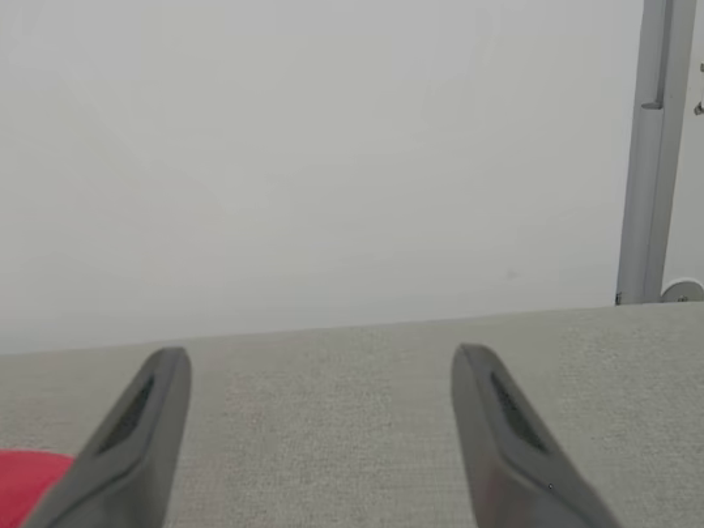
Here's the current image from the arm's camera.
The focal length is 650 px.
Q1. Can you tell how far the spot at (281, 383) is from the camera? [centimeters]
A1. about 42.4 centimeters

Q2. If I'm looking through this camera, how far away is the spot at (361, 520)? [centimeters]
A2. about 31.3 centimeters

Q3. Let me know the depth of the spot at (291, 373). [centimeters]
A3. about 43.7 centimeters

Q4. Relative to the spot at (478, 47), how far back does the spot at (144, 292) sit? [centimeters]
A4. about 9.3 centimeters

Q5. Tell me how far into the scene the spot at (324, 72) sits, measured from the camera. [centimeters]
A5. about 55.6 centimeters

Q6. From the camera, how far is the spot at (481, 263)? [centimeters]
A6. about 64.6 centimeters

